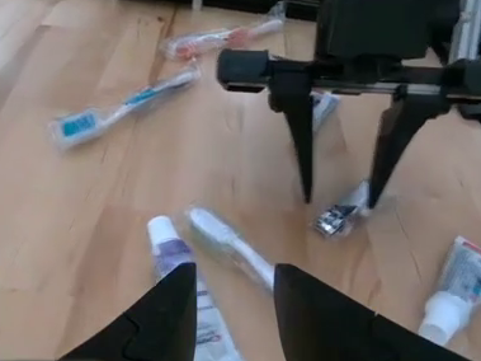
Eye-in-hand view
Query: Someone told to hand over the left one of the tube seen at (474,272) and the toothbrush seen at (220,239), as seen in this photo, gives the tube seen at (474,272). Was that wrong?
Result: yes
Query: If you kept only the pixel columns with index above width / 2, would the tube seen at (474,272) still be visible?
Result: yes
